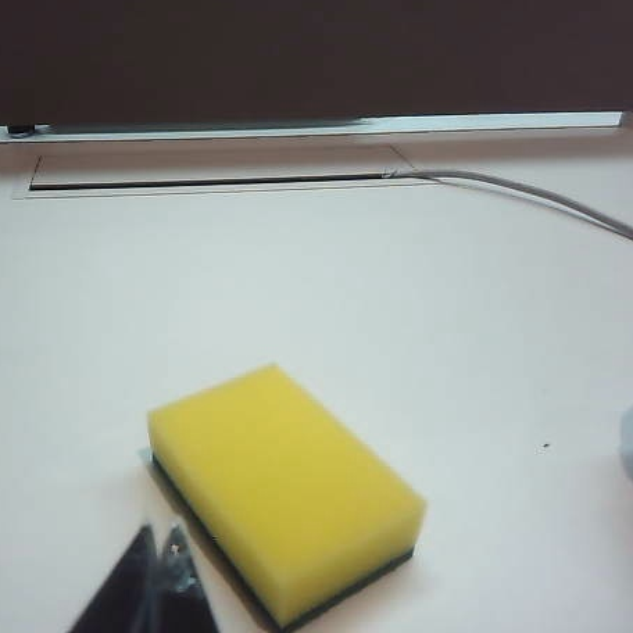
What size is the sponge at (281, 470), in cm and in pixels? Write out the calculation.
Actual span ≈ 10.5 cm
Edges: (218, 386), (365, 583)
Span in the image = √((365 - 218)² + (583 - 386)²) = 246 px
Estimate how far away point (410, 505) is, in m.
0.24
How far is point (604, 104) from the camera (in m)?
0.72
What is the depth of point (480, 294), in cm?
43.4
